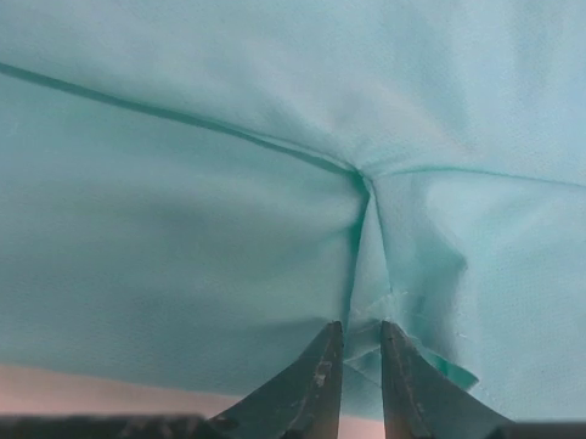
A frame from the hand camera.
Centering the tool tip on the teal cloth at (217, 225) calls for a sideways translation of 4.4 cm left.
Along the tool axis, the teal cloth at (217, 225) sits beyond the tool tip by 2.4 cm.
